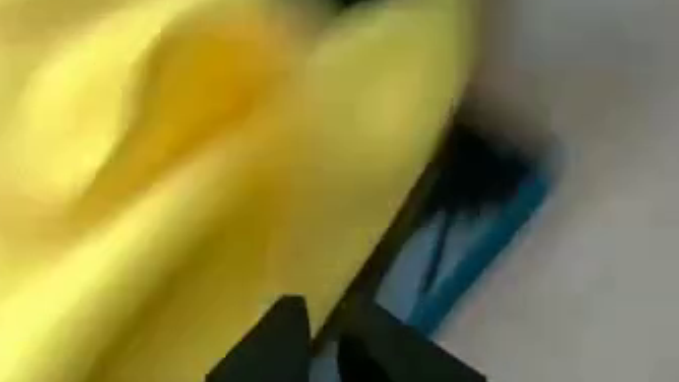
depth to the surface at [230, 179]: 13.3 cm
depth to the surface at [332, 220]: 14.2 cm
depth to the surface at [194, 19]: 14.1 cm
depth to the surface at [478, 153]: 17.4 cm
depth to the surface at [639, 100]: 18.7 cm
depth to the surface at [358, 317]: 9.6 cm
